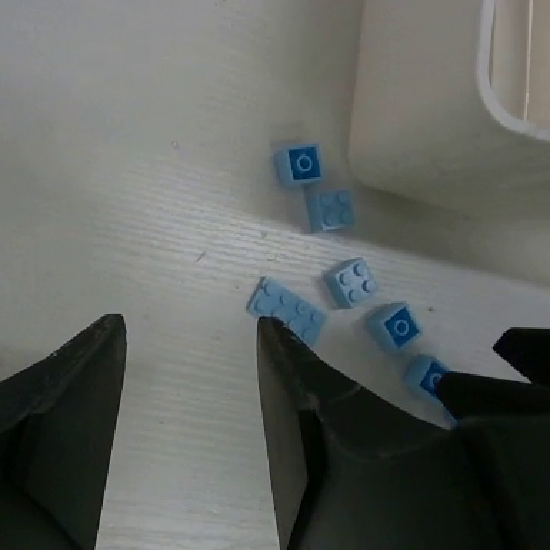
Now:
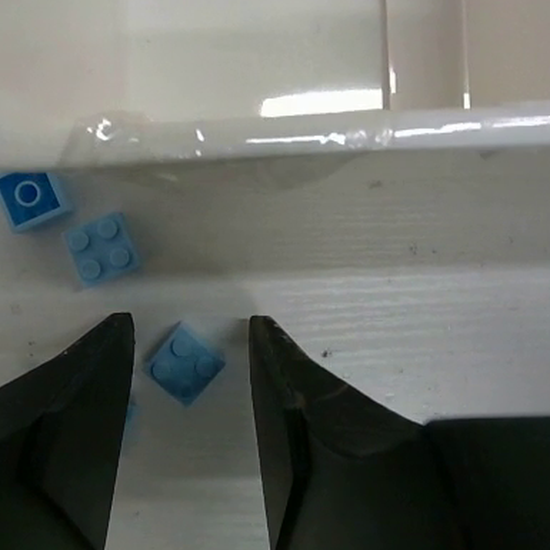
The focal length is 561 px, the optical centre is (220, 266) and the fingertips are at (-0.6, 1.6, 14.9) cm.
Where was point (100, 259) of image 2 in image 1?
[337, 215]
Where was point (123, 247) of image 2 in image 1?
[349, 212]
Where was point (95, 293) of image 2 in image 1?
[317, 238]
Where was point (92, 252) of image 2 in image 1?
[333, 209]
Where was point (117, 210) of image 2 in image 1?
[349, 190]
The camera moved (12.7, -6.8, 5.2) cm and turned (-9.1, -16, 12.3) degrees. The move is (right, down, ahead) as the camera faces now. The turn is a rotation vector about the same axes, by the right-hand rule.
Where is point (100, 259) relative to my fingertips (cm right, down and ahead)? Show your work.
In image 1: (337, 215)
Lens distortion: small
Corrected for the turn = (337, 215) rotated by (9.1, 16, -12.3) degrees = (495, 67)
Shift in x = 495 - 100 = 395 px
Pixels from centre = 495 - 220 = 275 px
Depth = (focal length * move right - pixels from centre * move ahead) / shift = (561 * 12.7 - 275 * 5.2) / 395 = (7124.7 - 1430) / 395 = 5694.7 / 395 = 14.4 cm
Right of the camera = (x - centre x) * depth / focal length = (100 - 220) * 14.4 / 561 = -3.1 cm
Down from the camera = (y - centre y) * depth / focal length = (259 - 266) * 14.4 / 561 = -0.2 cm
From the fingertips = (right, down, depth) - fingertips = (-3.1, -0.2, 14.4) - (-0.6, 1.6, 14.9) = (-2.5, -1.8, -0.5) cm
Between the fingers? maybe
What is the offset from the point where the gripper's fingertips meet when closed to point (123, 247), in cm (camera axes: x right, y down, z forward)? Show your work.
In image 1: (349, 212)
Lens distortion: small
Corrected for the turn = (349, 212) rotated by (9.1, 16, -12.3) degrees = (509, 59)
Shift in x = 509 - 123 = 386 px
Pixels from centre = 509 - 220 = 289 px
Depth = (focal length * move right - pixels from centre * move ahead) / shift = (561 * 12.7 - 289 * 5.2) / 386 = (7124.7 - 1502.8) / 386 = 5621.9 / 386 = 14.6 cm
Right of the camera = (x - centre x) * depth / focal length = (123 - 220) * 14.6 / 561 = -2.5 cm
Down from the camera = (y - centre y) * depth / focal length = (247 - 266) * 14.6 / 561 = -0.5 cm
From the fingertips = (right, down, depth) - fingertips = (-2.5, -0.5, 14.6) - (-0.6, 1.6, 14.9) = (-1.9, -2.1, -0.3) cm
Between the fingers? maybe
